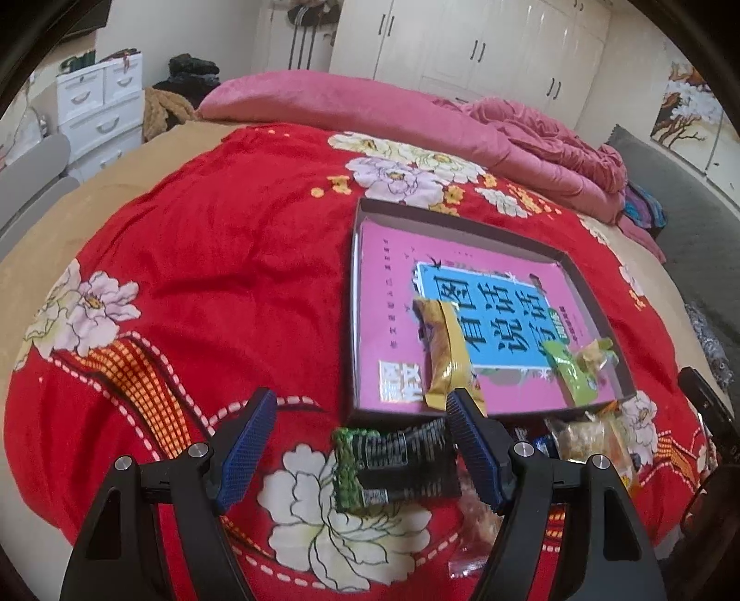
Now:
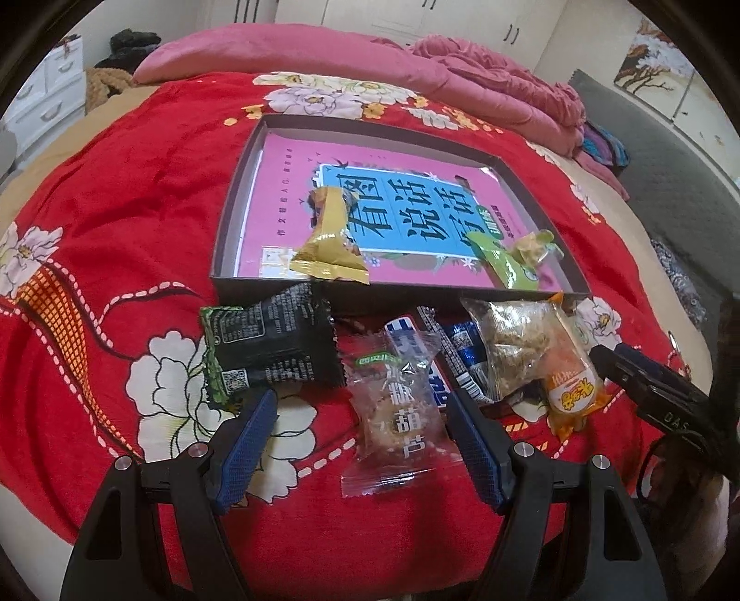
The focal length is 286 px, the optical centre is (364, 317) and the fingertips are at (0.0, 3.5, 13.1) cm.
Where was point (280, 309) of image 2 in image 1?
[422, 443]
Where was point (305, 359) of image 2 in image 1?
[437, 481]
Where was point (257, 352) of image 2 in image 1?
[399, 477]
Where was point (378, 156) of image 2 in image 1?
[465, 254]
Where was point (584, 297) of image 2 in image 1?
[630, 398]
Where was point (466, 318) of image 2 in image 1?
[547, 433]
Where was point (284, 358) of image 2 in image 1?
[421, 482]
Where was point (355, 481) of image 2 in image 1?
[459, 565]
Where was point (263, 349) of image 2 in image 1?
[405, 475]
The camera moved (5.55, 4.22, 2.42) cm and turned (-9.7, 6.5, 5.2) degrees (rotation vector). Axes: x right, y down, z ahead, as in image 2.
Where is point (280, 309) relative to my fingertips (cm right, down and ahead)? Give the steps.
Match in image 1: (422, 443)
Lens distortion: small
Corrected for the turn = (422, 443) rotated by (9.7, -6.5, -5.2) degrees = (395, 383)
Parallax in x = 395 - 280 = 115 px
Pixels from centre = 395 - 364 = 31 px
Depth = (focal length * move right - pixels from centre * move ahead) / parallax = (286 * 5.55 - 31 * 2.42) / 115 = (1587.3 - 75.02) / 115 = 1512.28 / 115 = 13.2 cm
Right of the camera = (x - centre x) * depth / focal length = (280 - 364) * 13.2 / 286 = -3.9 cm
Down from the camera = (y - centre y) * depth / focal length = (309 - 317) * 13.2 / 286 = -0.4 cm
From the fingertips = (right, down, depth) - fingertips = (-3.9, -0.4, 13.2) - (0.0, 3.5, 13.1) = (-3.9, -3.9, 0.1) cm
Between the fingers? no
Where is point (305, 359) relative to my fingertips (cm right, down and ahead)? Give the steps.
Match in image 1: (437, 481)
Lens distortion: too large to triangulate
Estimated depth ~ 12.3 cm
Right of the camera = (x - centre x) * depth / focal length = (305 - 364) * 12.3 / 286 = -2.5 cm
Down from the camera = (y - centre y) * depth / focal length = (359 - 317) * 12.3 / 286 = 1.8 cm
From the fingertips = (right, down, depth) - fingertips = (-2.5, 1.8, 12.3) - (0.0, 3.5, 13.1) = (-2.5, -1.7, -0.8) cm
Between the fingers? maybe
